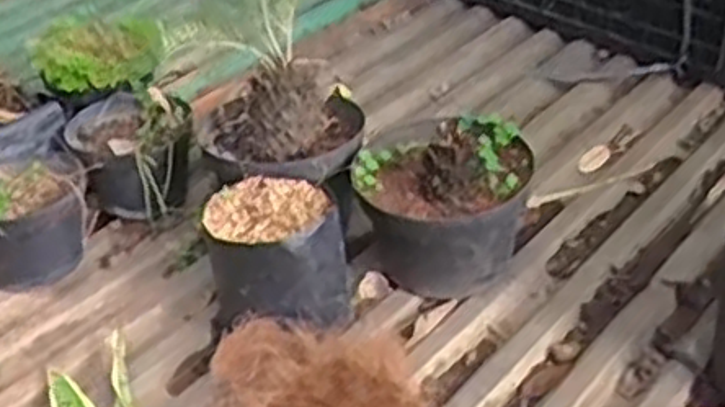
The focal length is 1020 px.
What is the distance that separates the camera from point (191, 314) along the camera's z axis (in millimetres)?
1227

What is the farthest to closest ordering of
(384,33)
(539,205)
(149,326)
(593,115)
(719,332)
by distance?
(384,33) → (593,115) → (539,205) → (149,326) → (719,332)

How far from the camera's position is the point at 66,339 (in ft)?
3.92

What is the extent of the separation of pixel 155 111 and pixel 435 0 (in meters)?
0.78

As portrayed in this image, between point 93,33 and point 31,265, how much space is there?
380 millimetres

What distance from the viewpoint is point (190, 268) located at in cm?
130.9

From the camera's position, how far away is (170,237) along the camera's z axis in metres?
1.34

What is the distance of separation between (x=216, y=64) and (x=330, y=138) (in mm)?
415

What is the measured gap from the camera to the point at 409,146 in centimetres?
121.9

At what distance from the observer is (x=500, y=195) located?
115.4 cm

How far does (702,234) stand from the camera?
1.23 metres

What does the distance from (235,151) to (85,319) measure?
0.28 metres

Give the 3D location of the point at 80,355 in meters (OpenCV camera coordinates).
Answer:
(-0.322, 0.174, 1.163)

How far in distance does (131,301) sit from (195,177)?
254 millimetres

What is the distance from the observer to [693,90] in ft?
5.35

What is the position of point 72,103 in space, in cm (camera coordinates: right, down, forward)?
(-40.4, -13.9, 141.0)

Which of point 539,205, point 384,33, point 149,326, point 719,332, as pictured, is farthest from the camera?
point 384,33

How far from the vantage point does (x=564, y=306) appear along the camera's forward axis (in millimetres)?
1180

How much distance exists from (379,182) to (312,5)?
2.937ft

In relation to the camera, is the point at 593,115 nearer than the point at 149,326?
No

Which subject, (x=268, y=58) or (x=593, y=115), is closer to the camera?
(x=268, y=58)

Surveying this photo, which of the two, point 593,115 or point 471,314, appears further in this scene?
point 593,115

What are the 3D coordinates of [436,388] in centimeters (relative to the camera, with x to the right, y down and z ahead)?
(7.6, 18.8, 104.5)
